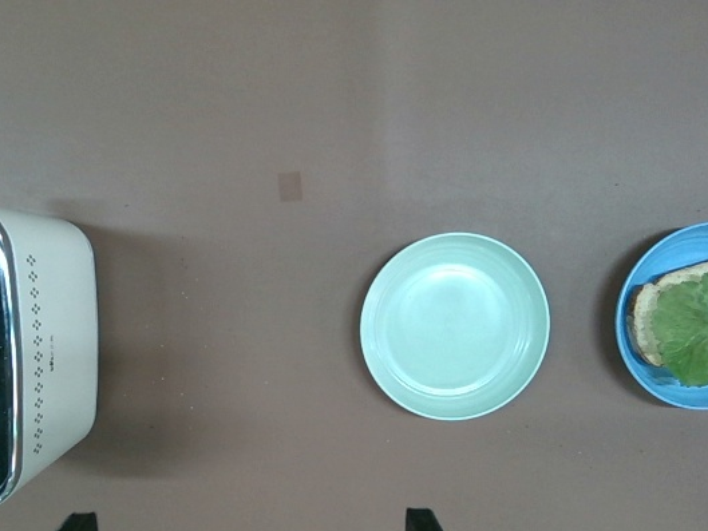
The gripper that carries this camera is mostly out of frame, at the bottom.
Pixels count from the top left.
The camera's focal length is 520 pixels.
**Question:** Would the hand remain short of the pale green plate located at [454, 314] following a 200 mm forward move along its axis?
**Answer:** yes

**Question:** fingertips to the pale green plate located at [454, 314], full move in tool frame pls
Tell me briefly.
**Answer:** Move 189 mm right, 40 mm up and 400 mm forward.

